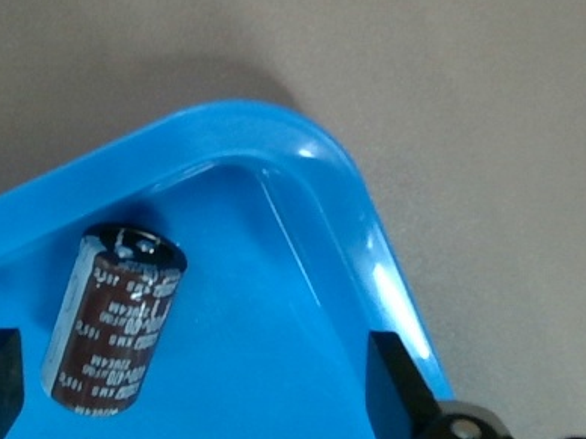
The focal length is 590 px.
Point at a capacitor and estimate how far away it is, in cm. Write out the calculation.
Position in the image: (127, 272)
Endpoints: (74, 411), (142, 230)
Size in the image = √((142 - 74)² + (411 - 230)²) = 193 px
Actual size ≈ 5.1 cm
Depth = focal length · actual size / size in the image = 590 · 5.1 / 193 = 15.6 cm
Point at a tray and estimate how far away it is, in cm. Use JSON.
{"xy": [248, 408], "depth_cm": 19.5}
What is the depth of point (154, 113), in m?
0.170
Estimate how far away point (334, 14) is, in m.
0.168
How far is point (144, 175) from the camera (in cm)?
14.2
